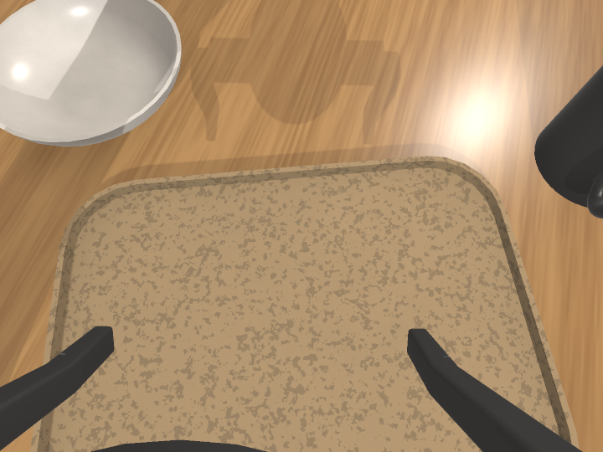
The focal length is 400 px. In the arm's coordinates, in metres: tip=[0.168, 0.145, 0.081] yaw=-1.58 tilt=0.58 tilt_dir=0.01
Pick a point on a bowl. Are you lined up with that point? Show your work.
Bowl: at (85, 69)
Spot straight below the gripper: (278, 361)
Offset right in the picture ≈ -0.165 m
Offset up in the picture ≈ 0.229 m
Picture right, in the arm's axes = (cos(yaw), sin(yaw)) = (cos(-1.58), sin(-1.58)) = (-0.009, -1.000)
Picture up, in the arm's axes = (-sin(yaw), cos(yaw)) = (1.000, -0.009)
Move = offset right * picture right + offset up * picture up = -0.165 * (-0.009, -1.000) + 0.229 * (1.000, -0.009) = (0.230, 0.163) m
Target = tip + move = (0.168, 0.145) + (0.230, 0.163) = (0.398, 0.308) m
Length of the move = sqrt(0.230^2 + 0.163^2) = 0.282 m
Lined up (within 0.02 m)? 0.282 >= 0.02, so no
